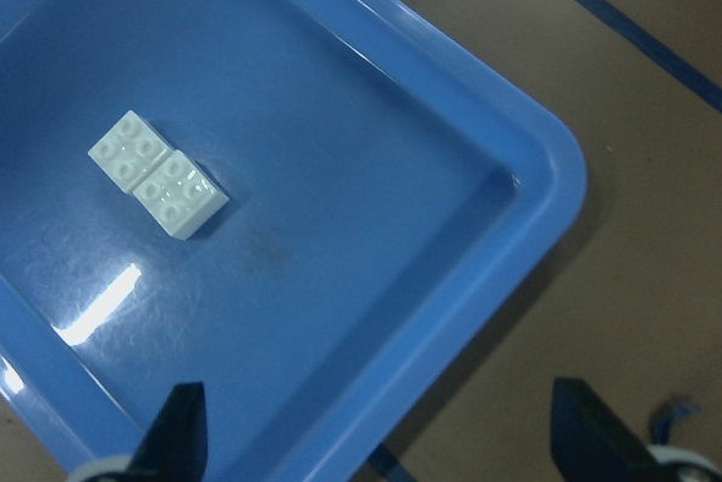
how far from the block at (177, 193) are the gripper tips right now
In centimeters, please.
16.5 cm
